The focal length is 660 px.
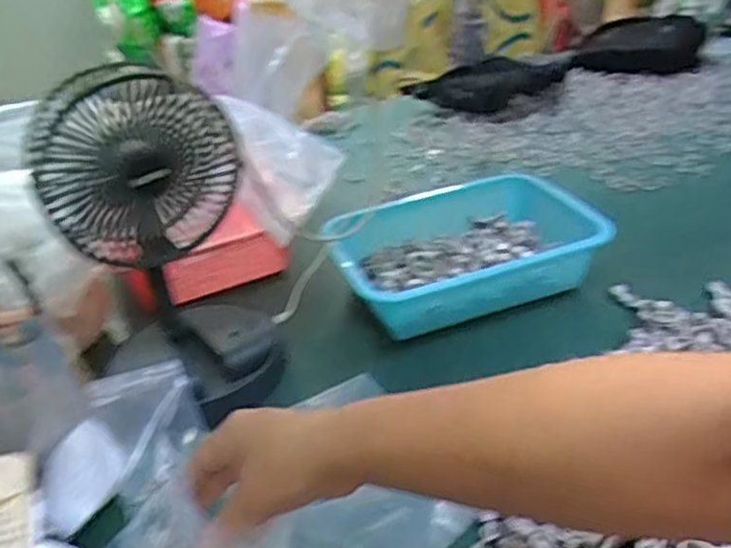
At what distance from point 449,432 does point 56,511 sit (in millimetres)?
319

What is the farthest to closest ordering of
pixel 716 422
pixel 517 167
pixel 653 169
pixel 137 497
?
pixel 517 167 → pixel 653 169 → pixel 137 497 → pixel 716 422

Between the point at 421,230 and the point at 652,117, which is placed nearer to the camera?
the point at 421,230

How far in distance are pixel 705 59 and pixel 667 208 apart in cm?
43.4

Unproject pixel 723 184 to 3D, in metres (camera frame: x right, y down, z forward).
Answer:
(0.446, -0.112, 0.819)

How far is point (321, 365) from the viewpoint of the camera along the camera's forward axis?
64.4 cm

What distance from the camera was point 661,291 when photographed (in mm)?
651

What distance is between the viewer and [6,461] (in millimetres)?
403

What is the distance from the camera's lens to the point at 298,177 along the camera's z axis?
766mm

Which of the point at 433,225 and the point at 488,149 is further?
the point at 488,149

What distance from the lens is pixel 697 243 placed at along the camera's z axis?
716mm

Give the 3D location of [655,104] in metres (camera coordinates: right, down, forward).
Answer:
(0.436, -0.254, 0.992)

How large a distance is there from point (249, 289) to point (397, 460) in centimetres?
46.5

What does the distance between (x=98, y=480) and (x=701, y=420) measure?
0.427m

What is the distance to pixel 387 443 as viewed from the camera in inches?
13.22

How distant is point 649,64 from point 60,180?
91.2 centimetres

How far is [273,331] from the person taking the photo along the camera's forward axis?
26.18 inches

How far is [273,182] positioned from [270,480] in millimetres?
448

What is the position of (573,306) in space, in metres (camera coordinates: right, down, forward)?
(0.209, 0.033, 0.661)

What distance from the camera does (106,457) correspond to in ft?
1.700

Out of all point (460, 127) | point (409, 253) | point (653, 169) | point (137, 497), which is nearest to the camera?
point (137, 497)

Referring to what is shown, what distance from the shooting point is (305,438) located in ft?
1.168

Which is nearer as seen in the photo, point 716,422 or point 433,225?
point 716,422
